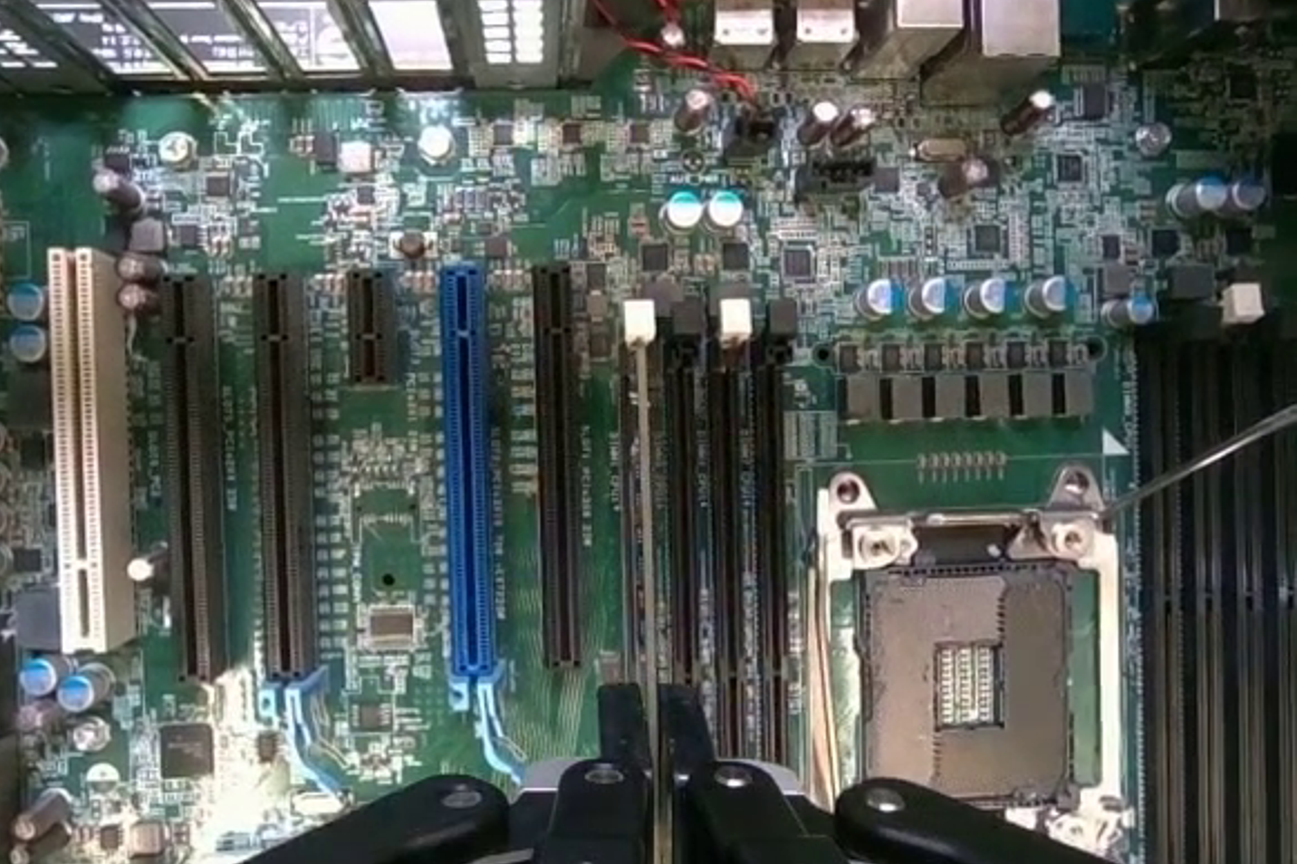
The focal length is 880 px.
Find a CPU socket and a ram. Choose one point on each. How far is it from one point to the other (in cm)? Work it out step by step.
CPU socket: pixel (965, 668), depth ≈ 20.7 cm
Ram: pixel (641, 550), depth ≈ 20.2 cm
Difference in the image plane ≈ 8.2 cm
Depth difference = 20.7 − 20.2 = 0.5 cm
Straight-line distance = √(difference in the image plane² + depth difference²) = √(8.2² + 0.5²) = 8.2 cm
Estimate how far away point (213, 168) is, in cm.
19.9
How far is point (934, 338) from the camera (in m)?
0.207
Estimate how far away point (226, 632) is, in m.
0.201
